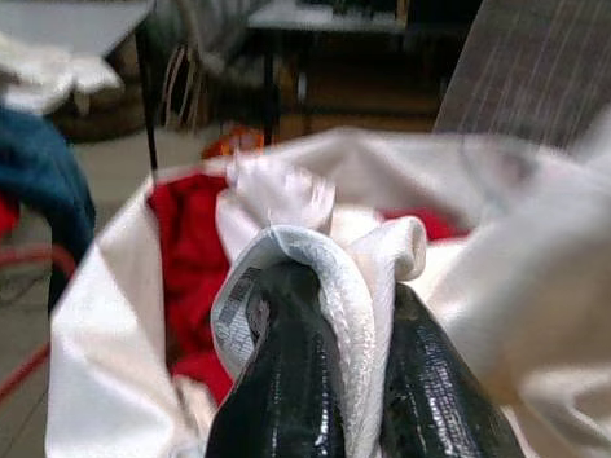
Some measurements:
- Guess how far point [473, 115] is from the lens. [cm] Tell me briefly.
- 54.5 centimeters, roughly.
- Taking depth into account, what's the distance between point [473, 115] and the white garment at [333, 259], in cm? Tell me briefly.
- Just about 50.7 centimeters.
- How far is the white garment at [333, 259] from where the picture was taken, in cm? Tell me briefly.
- About 8.2 centimeters from the camera.
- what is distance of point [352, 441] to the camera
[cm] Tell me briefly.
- About 6.4 centimeters.
